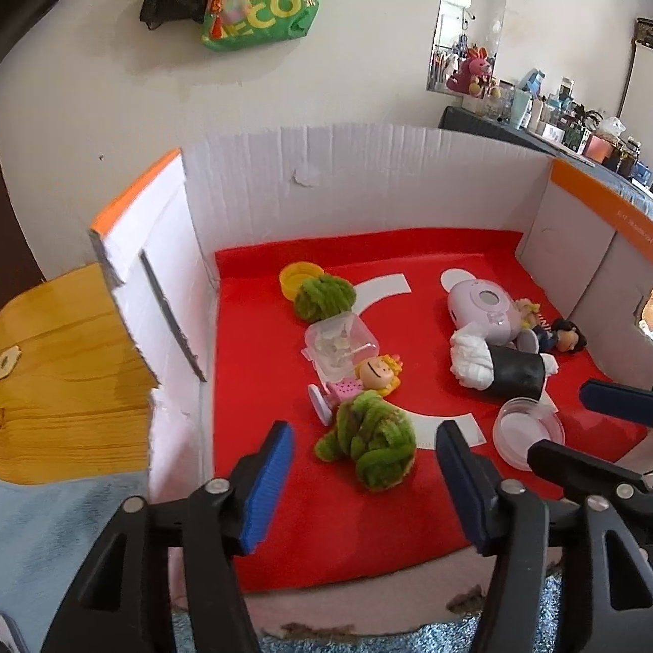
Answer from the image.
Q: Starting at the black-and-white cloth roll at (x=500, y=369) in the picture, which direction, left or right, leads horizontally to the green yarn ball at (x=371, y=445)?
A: left
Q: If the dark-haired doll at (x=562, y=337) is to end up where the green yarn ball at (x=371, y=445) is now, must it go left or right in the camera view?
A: left
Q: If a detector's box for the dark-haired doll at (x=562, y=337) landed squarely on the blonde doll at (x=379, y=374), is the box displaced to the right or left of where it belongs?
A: left
